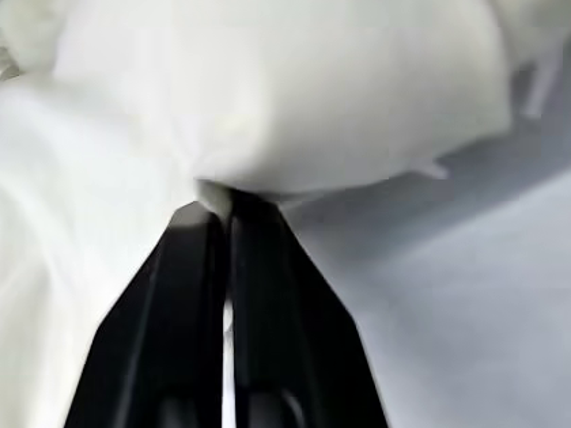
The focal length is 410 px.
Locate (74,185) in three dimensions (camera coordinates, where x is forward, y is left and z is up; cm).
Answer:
(14.0, 7.4, 1.0)

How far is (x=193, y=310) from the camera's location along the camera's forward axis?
6.2 cm

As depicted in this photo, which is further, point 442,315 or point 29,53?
point 29,53

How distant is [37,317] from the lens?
15.9 centimetres

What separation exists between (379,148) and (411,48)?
0.016m

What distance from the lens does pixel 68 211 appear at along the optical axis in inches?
5.67

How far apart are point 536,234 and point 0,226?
0.188 meters

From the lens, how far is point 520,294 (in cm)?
7.7

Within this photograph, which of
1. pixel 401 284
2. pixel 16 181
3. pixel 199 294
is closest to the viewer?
pixel 199 294

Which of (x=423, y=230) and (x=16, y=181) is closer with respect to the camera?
(x=423, y=230)

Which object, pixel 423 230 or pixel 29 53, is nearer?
pixel 423 230

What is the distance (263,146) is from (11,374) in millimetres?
154

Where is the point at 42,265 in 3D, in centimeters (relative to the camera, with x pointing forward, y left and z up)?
(15.8, 9.6, -2.0)

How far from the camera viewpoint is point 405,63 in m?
0.062

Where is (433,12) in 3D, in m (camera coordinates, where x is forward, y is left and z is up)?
(0.061, -0.021, 0.029)

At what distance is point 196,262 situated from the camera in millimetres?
67

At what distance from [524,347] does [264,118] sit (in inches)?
2.40

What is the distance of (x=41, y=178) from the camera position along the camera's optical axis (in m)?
0.155

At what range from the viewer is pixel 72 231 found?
14.3 cm

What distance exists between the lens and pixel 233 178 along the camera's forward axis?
3.01 inches

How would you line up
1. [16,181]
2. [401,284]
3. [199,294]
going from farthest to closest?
[16,181]
[401,284]
[199,294]

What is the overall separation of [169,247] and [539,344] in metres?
0.066

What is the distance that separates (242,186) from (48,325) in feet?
0.416
